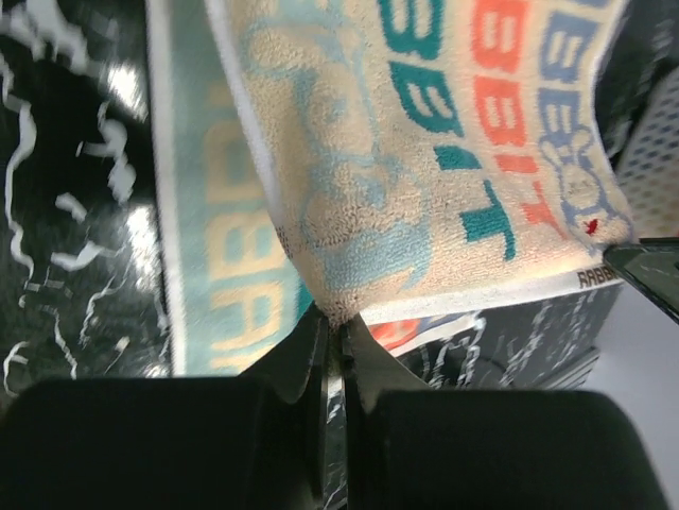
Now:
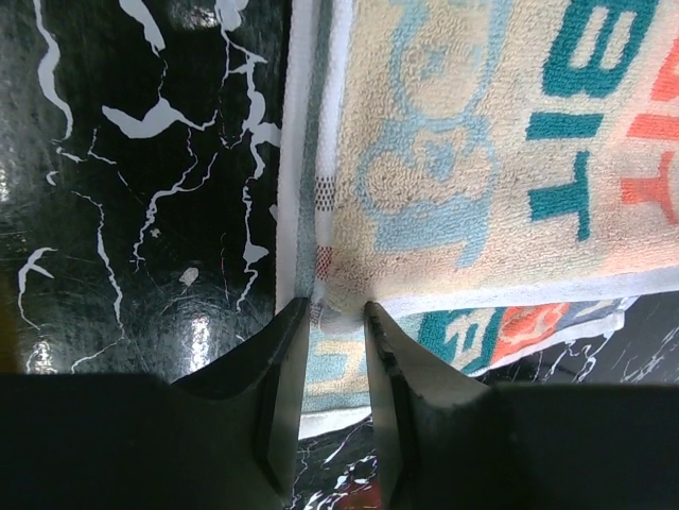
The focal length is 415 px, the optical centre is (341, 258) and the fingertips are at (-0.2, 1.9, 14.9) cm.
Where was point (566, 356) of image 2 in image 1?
[448, 349]
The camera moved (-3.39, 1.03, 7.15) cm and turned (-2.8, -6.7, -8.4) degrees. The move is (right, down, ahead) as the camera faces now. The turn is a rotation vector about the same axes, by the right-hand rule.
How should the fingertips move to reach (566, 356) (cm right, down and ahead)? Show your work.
Same point in image 1: (448, 349)
Lens distortion: small
Corrected for the turn = (448, 349) rotated by (2.8, 6.7, 8.4) degrees = (486, 349)
Disparity in x = 486 − 566 = -80 px
Pixels from centre = 486 − 341 = 145 px
Depth = (focal length × move right − pixels from centre × move ahead) / disparity = (415 × (-3.39) − 145 × 7.15) / (-80) = (-1406.85 − 1036.75) / (-80) = -2443.6 / (-80) = 30.5 cm
Right of the camera ≈ 16.7 cm
Down from the camera ≈ 7.3 cm
Offset = (right, down, depth) − fingertips = (16.7, 7.3, 30.5) − (-0.2, 1.9, 14.9) = (16.9, 5.4, 15.6) cm
Is that point where the fingertips would close? no
